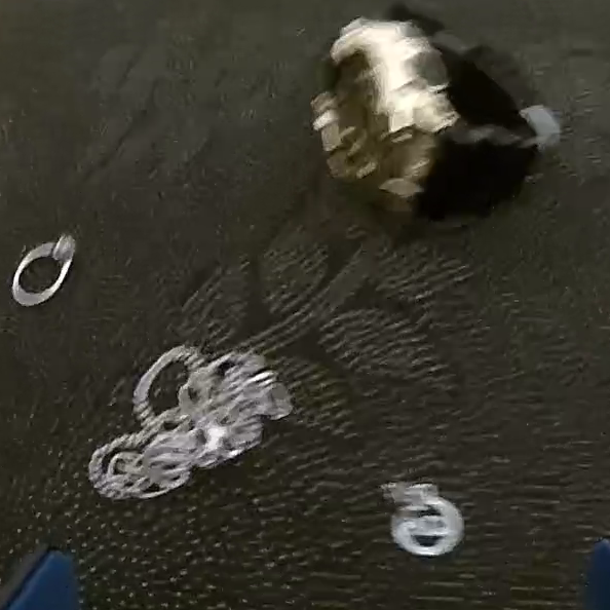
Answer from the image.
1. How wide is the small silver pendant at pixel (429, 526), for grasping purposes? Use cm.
1.6 centimeters
